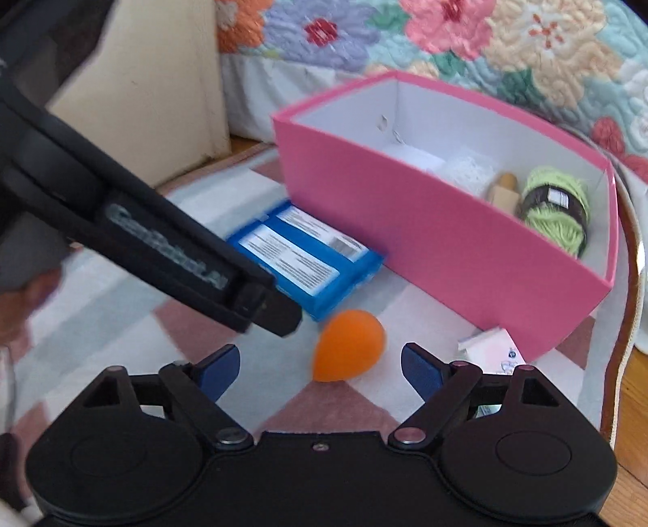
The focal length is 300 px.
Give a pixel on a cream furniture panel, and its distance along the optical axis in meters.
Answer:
[154, 93], 0.282 meters

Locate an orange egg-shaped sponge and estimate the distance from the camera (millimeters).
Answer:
(349, 351), 174 millimeters

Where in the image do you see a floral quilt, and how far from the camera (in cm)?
(466, 45), 24.7 cm

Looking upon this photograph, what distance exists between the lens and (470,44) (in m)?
0.242

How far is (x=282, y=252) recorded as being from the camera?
0.806 ft

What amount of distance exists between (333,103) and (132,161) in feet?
0.851

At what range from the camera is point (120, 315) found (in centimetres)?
21.9

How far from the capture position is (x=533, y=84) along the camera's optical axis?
0.210 metres

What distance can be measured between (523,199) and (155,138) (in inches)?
17.14

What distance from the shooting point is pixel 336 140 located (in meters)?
0.197

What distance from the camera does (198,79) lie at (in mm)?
316

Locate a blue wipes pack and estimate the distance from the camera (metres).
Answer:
(308, 260), 0.237 metres

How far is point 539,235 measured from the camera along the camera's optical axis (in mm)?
129

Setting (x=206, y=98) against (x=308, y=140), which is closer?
(x=308, y=140)

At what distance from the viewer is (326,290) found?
21.7 cm

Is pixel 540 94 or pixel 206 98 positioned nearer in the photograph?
pixel 540 94

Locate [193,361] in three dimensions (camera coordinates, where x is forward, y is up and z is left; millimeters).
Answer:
(196, -58, 90)

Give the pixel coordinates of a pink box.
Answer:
[446,243]

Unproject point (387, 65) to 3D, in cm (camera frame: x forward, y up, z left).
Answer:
(32.3, 28.7, -9.0)

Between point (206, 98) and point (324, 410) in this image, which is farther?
point (206, 98)

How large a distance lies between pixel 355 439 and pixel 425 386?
6.0 cm

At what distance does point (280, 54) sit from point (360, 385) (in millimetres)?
432

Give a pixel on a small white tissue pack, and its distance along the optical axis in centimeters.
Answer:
(492, 351), 17.9 centimeters
